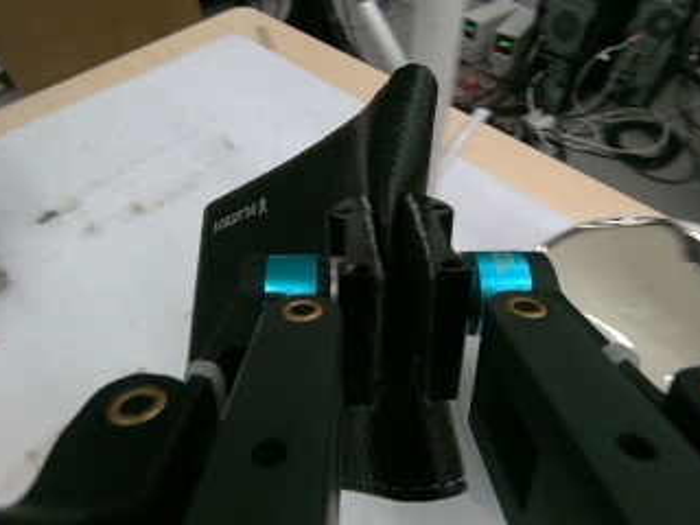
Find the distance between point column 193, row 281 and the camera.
about 0.334 m

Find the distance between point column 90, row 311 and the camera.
about 0.321 m

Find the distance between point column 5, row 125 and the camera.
about 0.465 m

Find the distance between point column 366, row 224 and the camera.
about 0.102 m

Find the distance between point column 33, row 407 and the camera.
about 0.281 m

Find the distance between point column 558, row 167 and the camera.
about 0.415 m

